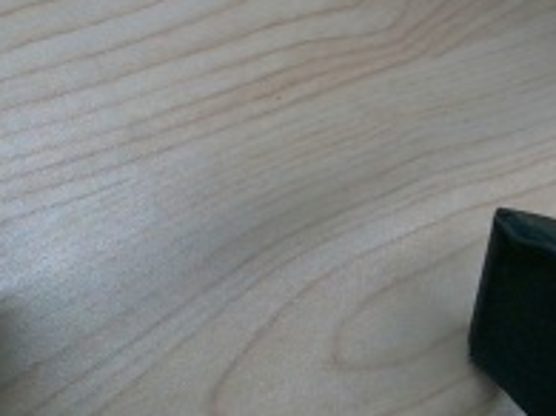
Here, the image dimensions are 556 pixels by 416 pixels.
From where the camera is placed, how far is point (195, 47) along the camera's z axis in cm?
13.0

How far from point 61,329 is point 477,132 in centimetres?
8.8

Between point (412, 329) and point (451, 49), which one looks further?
point (451, 49)

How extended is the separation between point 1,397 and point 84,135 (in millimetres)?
51

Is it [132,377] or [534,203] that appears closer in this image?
[132,377]

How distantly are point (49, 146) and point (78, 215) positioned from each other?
0.052 ft

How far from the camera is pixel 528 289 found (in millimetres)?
85

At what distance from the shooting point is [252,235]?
0.364 feet

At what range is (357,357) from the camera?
10.3 cm

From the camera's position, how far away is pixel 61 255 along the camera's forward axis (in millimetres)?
103

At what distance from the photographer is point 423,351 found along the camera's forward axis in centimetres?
10.6

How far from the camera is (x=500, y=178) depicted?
125 mm

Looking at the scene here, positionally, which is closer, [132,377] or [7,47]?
[132,377]

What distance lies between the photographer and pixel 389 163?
0.403 feet

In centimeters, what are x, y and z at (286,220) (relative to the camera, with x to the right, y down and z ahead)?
(0.1, 0.2, 11.3)

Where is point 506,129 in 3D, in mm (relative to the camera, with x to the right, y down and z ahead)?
(44, -15, 131)

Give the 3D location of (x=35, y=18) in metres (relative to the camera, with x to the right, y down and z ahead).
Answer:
(-0.051, -0.040, 0.127)

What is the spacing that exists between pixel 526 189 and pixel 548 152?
0.01m

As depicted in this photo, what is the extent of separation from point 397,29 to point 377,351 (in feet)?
0.23

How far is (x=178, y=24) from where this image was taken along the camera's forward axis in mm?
132
